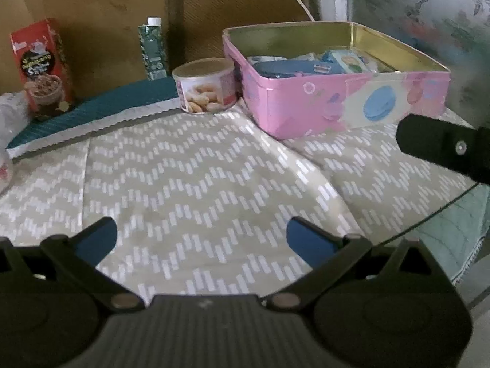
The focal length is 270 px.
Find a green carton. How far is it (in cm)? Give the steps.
Pixel: (153, 50)
Endpoints: (141, 50), (164, 46)
Apparent size = √((164 - 141)² + (50 - 46)²) = 23 px
Actual size ≈ 4.6 cm
Depth = focal length × actual size / apparent size = 270 × 4.6 / 23 = 54.0 cm
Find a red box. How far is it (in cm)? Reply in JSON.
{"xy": [41, 69], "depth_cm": 41.6}
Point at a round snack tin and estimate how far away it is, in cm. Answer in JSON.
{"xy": [204, 89], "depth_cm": 33.4}
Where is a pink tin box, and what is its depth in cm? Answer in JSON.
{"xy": [344, 102], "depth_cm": 25.8}
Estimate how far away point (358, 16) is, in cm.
55.6
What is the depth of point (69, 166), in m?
0.298
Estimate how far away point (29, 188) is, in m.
0.273
